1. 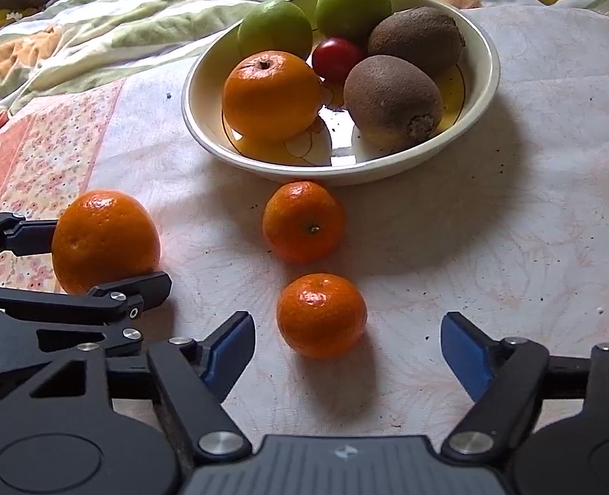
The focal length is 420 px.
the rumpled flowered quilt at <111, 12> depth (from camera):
0.832m
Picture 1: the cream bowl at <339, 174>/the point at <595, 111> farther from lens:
the point at <595, 111>
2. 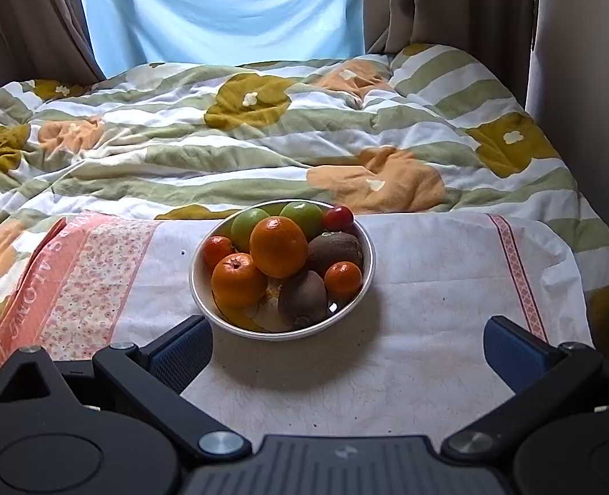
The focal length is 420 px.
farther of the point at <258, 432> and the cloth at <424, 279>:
the cloth at <424, 279>
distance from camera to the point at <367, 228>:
0.525m
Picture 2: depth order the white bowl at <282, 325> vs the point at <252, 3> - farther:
the point at <252, 3>
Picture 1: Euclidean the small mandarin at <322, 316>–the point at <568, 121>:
0.202m
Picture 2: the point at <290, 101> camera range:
1.046m
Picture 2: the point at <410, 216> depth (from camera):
0.535m
